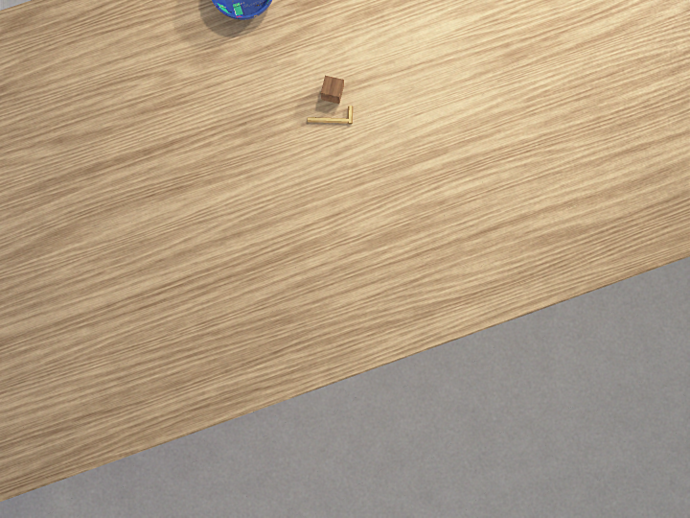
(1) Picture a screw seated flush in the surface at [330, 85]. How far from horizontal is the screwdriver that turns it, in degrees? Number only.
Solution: 90
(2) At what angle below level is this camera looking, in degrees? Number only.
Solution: 82
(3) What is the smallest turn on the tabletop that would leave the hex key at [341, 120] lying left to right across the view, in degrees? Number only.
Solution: 2
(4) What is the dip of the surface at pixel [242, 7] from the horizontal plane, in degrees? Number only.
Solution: 0
